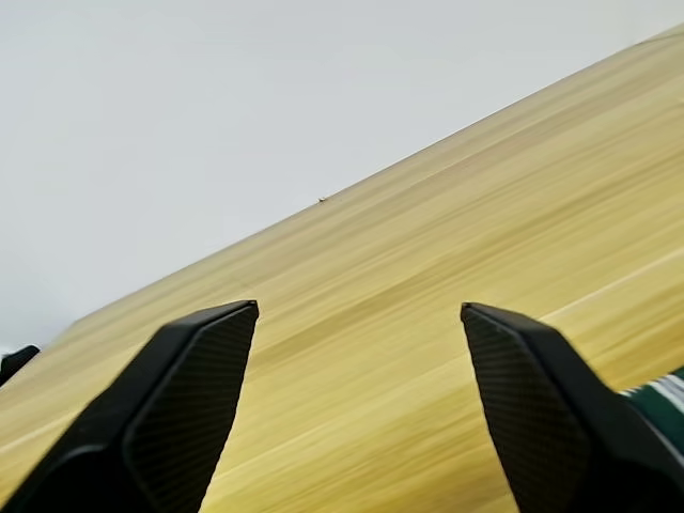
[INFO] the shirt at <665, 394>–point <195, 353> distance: 19.1cm
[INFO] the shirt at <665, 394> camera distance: 14.1cm
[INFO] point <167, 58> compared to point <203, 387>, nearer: point <203, 387>
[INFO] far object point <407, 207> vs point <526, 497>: point <407, 207>
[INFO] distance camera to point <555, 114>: 54.4cm
